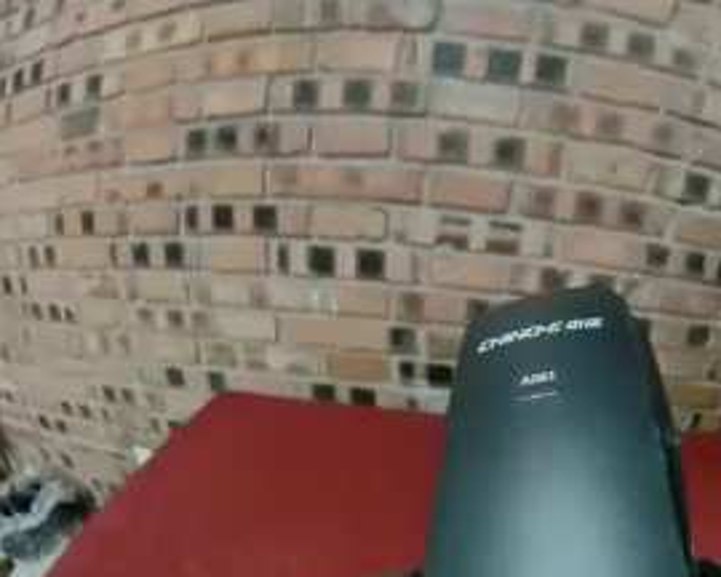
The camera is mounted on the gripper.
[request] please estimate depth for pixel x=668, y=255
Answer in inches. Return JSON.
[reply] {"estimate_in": 19.2}
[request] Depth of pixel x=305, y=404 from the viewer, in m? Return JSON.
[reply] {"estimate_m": 0.498}
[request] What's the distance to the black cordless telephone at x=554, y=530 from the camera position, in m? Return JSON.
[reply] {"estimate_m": 0.062}
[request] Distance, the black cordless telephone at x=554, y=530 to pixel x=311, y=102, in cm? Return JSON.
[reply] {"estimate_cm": 64.6}
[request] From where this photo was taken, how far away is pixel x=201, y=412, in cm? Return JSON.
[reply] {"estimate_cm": 49.3}
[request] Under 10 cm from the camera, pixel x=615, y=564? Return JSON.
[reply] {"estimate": true}
